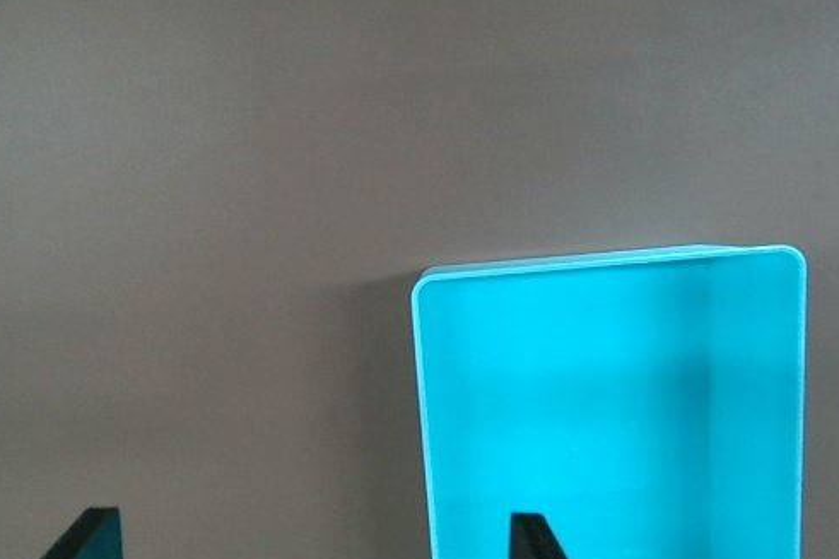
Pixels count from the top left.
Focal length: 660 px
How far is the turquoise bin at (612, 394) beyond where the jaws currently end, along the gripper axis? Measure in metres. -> 0.343 m.
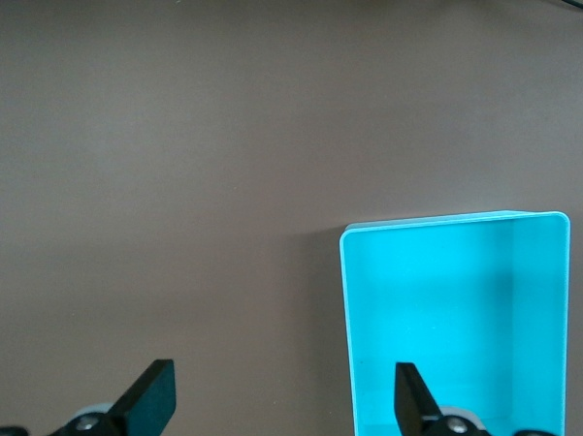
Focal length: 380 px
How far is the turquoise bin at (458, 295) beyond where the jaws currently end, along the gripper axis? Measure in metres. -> 0.333 m.
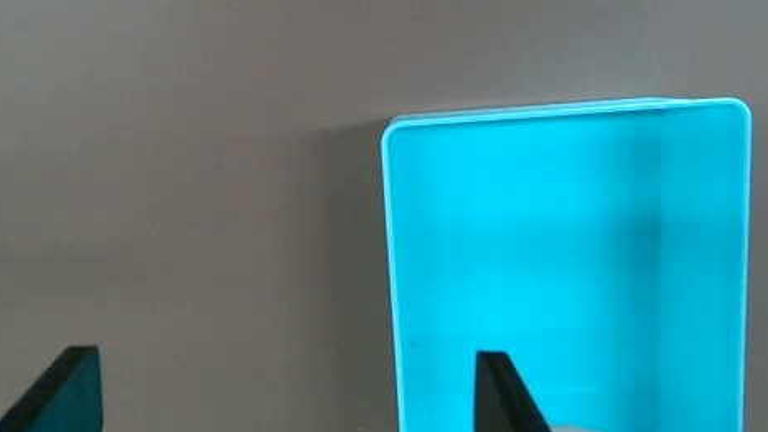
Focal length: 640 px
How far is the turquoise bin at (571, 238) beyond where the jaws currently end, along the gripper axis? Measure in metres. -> 0.354 m.
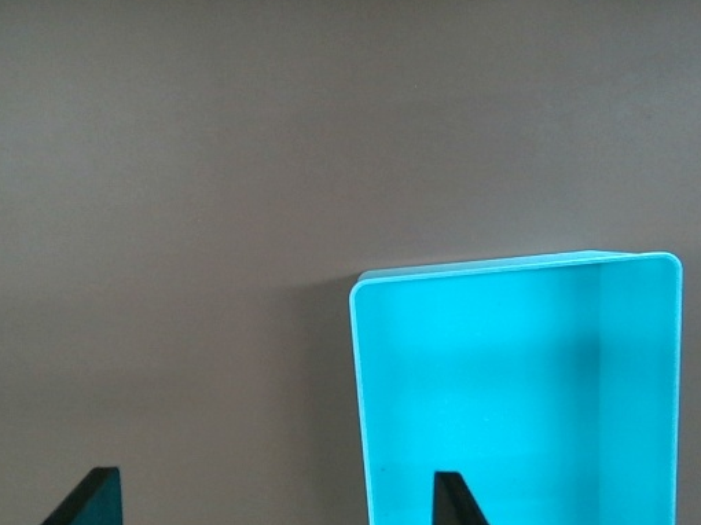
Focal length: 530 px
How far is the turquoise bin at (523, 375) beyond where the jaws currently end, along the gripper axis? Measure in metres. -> 0.326 m.
